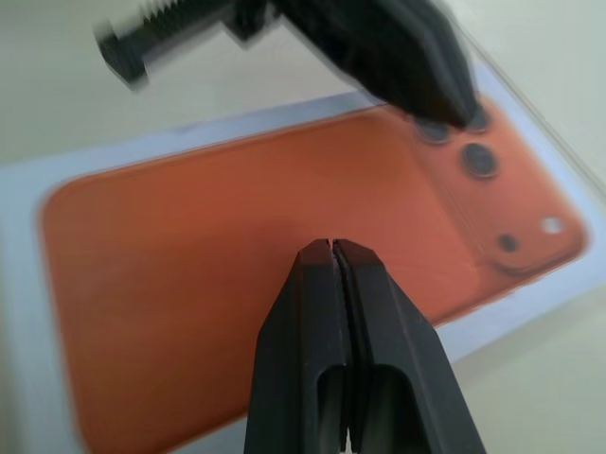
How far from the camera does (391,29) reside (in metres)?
0.103

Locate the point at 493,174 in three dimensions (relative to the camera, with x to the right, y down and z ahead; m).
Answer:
(0.071, -0.019, 0.135)

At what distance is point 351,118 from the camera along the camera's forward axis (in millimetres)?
134

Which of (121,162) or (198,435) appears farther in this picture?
(121,162)

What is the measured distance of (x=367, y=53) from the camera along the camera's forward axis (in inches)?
4.39

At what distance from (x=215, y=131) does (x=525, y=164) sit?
0.381 ft

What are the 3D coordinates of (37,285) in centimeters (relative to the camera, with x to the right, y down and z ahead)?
(-6.4, 1.5, 9.1)

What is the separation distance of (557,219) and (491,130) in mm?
41

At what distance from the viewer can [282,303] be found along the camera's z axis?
0.071 meters

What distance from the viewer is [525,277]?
0.119 meters

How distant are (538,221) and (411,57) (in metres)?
0.073

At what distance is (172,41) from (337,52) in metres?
0.050

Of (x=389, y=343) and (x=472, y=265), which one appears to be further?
(x=472, y=265)

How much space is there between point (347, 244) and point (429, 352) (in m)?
0.031

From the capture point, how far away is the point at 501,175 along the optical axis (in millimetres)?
135

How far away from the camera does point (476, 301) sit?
113mm

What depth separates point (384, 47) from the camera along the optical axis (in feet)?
0.348

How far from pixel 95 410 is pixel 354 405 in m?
0.057

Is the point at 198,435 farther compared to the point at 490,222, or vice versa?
the point at 490,222

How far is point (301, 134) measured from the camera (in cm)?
12.6

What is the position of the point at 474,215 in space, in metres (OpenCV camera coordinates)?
(0.058, -0.004, 0.123)
